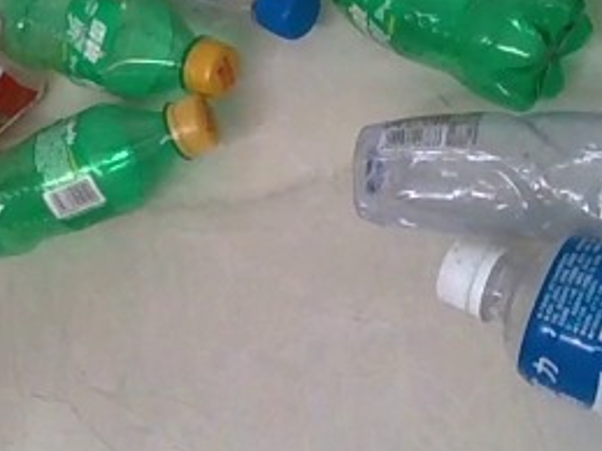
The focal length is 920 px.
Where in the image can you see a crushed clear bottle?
[589, 170]

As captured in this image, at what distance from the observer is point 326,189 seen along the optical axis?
0.47 m

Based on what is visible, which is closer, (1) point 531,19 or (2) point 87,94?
(1) point 531,19

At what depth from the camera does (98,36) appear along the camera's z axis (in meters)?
0.48

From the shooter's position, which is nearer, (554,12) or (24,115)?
(554,12)

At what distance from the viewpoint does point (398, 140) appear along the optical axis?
1.343ft

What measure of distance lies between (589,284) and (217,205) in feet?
0.68

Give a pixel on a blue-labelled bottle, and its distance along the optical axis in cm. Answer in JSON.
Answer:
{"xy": [600, 324], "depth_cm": 35.1}

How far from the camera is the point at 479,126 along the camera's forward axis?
399 millimetres

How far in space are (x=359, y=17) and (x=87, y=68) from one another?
152 millimetres

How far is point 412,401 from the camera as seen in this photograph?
0.43 meters

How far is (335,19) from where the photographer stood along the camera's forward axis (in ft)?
1.62

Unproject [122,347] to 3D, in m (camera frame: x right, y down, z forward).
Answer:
(-0.098, 0.066, 0.496)

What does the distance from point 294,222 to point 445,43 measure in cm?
12.0

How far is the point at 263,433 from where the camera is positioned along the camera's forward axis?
0.46 meters

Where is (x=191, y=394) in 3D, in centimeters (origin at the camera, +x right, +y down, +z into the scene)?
(-5.7, 8.7, 47.5)

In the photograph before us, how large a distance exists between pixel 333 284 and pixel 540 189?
118 mm

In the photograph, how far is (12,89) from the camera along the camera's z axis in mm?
523

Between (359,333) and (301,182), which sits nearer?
(359,333)
